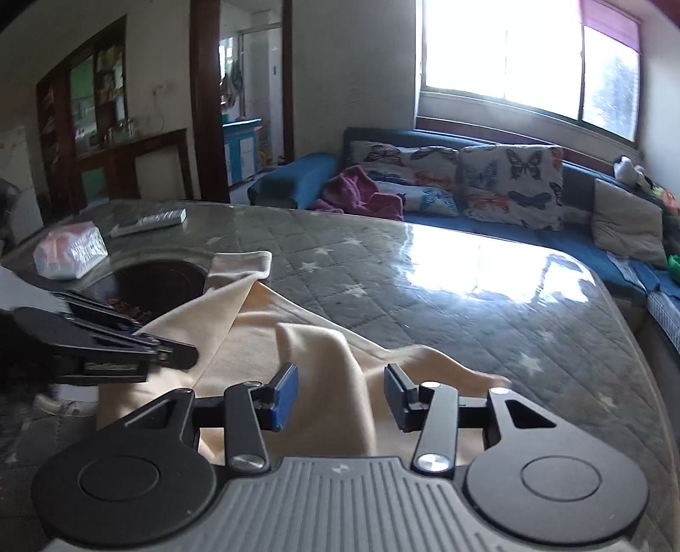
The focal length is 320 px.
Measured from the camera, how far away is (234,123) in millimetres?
2575

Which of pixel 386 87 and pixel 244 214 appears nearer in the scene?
pixel 244 214

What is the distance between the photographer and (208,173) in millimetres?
2262

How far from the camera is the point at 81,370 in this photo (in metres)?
0.110

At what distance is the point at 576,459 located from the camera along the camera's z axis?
4.7 cm

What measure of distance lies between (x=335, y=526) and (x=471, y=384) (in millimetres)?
197

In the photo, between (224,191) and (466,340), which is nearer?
(466,340)

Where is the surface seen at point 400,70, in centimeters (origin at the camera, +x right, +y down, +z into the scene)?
(35.2, -129.9, 146.2)

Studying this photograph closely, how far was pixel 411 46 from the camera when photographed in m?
1.359

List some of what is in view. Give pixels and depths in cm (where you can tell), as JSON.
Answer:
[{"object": "blue sofa", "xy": [453, 222], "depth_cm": 138.7}, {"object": "remote control", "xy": [148, 221], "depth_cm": 48.5}, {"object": "tissue pack", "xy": [70, 250]}]

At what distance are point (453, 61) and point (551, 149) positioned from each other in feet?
3.970

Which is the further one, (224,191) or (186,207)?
(224,191)

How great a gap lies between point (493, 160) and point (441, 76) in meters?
1.150

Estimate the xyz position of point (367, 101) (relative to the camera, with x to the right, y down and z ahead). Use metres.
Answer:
(0.164, -1.145, 1.616)

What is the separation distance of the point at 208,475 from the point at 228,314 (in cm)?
21.5

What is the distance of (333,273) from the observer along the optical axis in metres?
0.367

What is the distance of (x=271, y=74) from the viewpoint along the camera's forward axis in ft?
10.895

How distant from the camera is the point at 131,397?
14.6 centimetres
